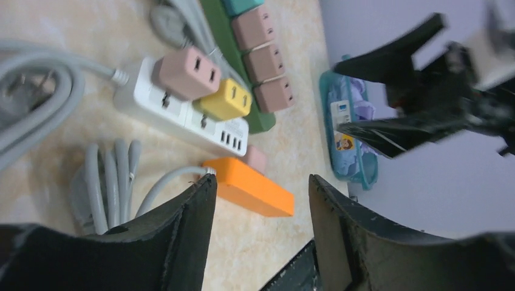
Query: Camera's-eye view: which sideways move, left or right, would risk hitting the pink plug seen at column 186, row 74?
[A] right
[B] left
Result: [B]
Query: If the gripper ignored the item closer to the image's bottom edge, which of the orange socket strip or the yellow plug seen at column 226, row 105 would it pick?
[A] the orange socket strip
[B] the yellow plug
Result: [B]
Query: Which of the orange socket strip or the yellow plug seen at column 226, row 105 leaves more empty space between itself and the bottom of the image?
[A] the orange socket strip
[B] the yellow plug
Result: [B]
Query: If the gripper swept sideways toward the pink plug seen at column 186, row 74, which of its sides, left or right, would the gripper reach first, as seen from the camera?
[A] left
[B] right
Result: [B]
